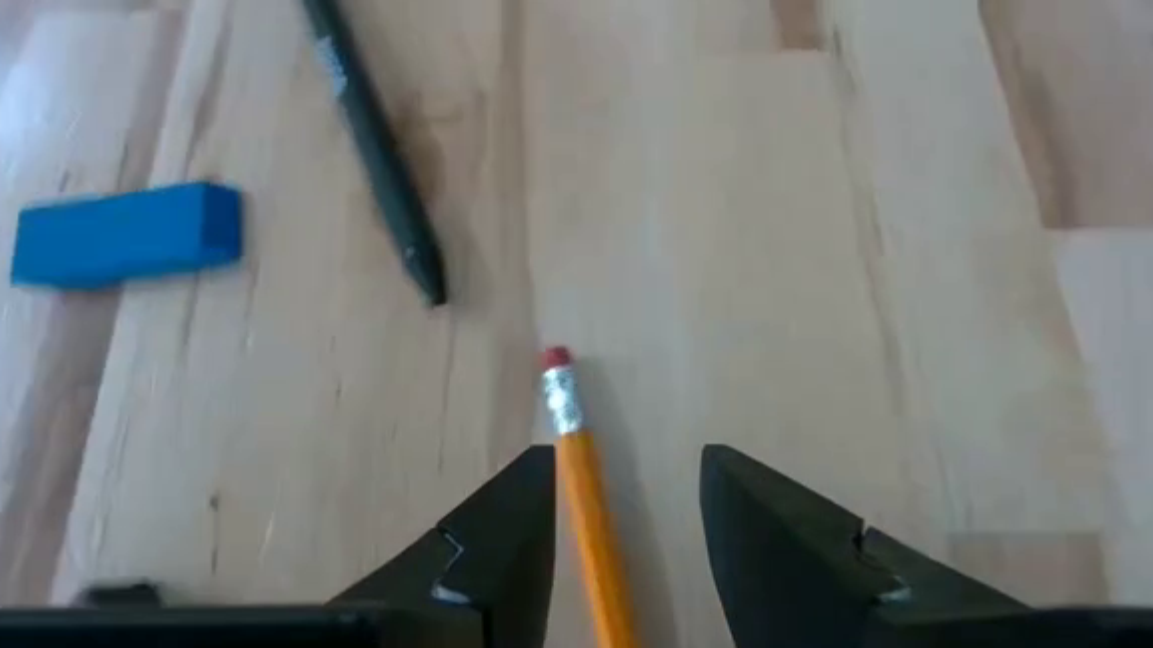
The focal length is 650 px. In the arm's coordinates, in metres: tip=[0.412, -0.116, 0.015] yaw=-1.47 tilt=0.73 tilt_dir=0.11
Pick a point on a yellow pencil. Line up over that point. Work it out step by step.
Yellow pencil: at (582, 481)
Where the gripper would land: (630, 512)
Gap right in the picture ≈ -0.010 m
Gap up in the picture ≈ 0.005 m
Picture right, in the arm's axes = (cos(yaw), sin(yaw)) = (cos(-1.47), sin(-1.47)) = (0.101, -0.995)
Picture up, in the arm's axes = (-sin(yaw), cos(yaw)) = (0.995, 0.101)
Move = gap right × picture right + gap up × picture up = -0.010 × (0.101, -0.995) + 0.005 × (0.995, 0.101) = (0.004, 0.010) m
Target = tip + move = (0.412, -0.116) + (0.004, 0.010) = (0.416, -0.106) m
Distance to move = √(0.004² + 0.010²) = 0.011 m
Lined up already (within 0.02 m)? 0.011 < 0.02, so yes
